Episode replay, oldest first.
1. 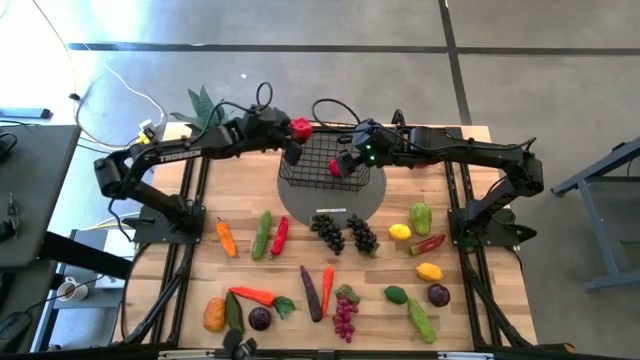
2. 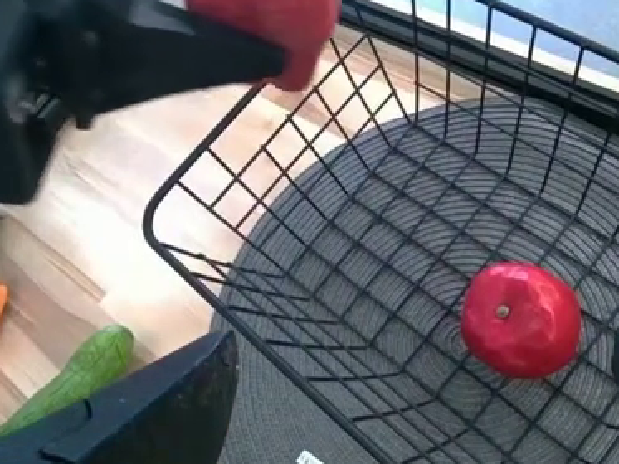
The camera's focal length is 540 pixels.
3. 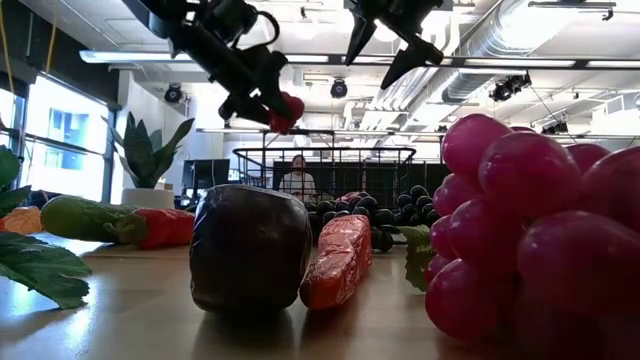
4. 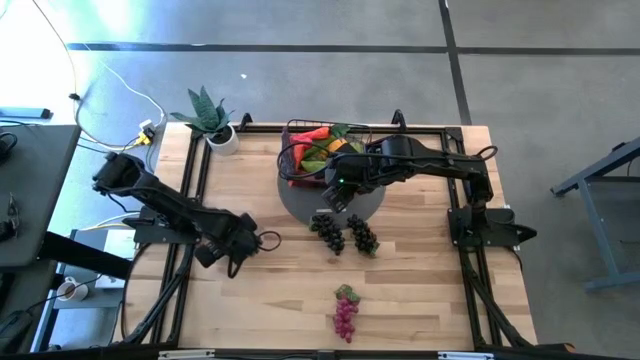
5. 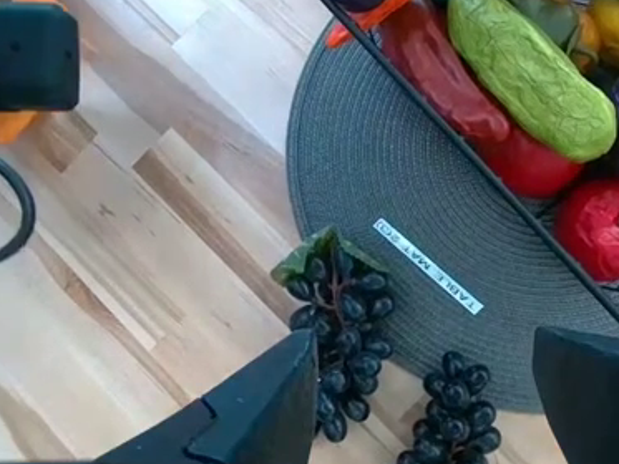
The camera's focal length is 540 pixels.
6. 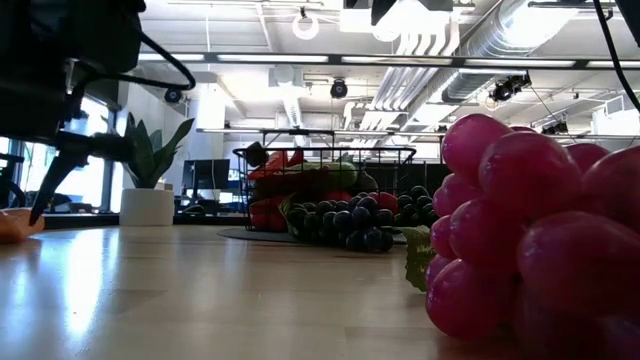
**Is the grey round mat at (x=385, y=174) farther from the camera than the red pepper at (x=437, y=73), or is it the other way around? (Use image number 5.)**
the grey round mat

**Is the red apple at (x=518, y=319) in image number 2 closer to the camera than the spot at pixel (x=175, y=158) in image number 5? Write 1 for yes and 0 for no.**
1

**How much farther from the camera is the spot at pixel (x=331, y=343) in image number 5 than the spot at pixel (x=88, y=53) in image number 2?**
171 millimeters

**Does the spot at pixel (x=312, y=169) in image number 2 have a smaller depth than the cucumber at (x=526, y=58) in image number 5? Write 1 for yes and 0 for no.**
0

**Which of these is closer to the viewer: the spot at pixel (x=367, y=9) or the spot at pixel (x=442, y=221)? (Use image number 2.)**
the spot at pixel (x=442, y=221)

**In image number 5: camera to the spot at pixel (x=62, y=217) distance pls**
449 millimeters

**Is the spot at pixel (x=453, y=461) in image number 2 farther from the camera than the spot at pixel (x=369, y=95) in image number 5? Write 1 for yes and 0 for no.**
0

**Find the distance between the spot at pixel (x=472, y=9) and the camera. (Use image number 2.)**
450 millimeters

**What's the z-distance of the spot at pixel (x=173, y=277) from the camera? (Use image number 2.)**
448 millimeters

